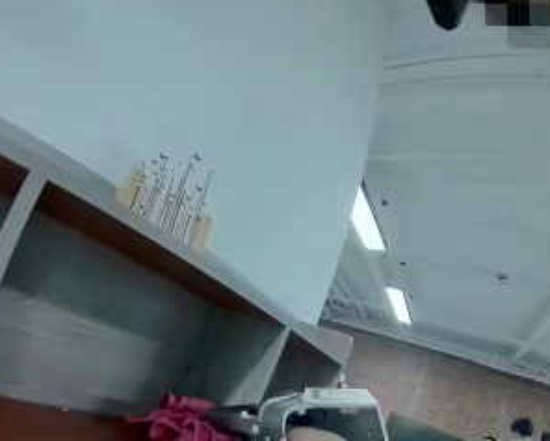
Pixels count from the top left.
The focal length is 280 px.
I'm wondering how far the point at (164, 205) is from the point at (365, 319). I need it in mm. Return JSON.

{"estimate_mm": 5802}

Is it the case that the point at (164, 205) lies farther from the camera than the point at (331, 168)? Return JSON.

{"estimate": false}

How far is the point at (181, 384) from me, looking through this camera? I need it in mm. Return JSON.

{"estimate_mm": 352}

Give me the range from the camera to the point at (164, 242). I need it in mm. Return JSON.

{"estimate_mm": 205}

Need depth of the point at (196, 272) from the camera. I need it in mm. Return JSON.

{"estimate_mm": 249}

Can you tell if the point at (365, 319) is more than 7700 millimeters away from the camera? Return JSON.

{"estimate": false}

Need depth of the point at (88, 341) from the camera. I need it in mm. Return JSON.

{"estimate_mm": 250}

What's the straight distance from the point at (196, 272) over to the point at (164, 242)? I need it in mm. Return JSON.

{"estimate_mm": 56}

